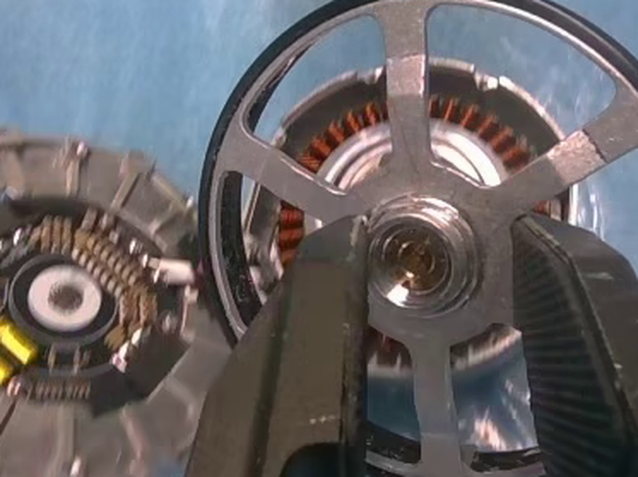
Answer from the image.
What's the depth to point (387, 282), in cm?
It's 10.2 centimeters away.
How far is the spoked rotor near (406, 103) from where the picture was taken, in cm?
The depth is 9.9 centimeters.
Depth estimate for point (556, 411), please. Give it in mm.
Close to 78 millimeters.
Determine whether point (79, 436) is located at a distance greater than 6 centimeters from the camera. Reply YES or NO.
YES
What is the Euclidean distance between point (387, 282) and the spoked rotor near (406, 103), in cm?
Around 2.7 centimeters.
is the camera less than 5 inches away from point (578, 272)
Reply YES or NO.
YES
